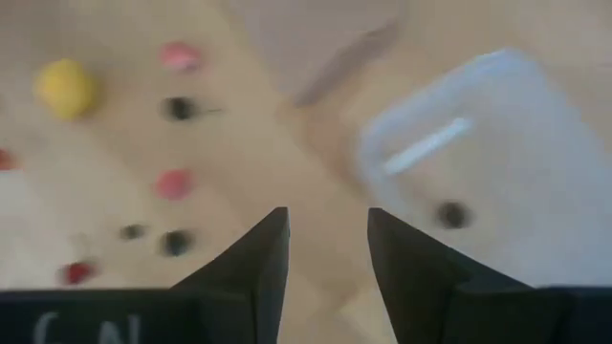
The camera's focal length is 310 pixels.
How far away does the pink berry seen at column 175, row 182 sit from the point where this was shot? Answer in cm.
It's 31.1 cm away.

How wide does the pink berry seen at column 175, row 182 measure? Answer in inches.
About 1.4 in, judging by the image.

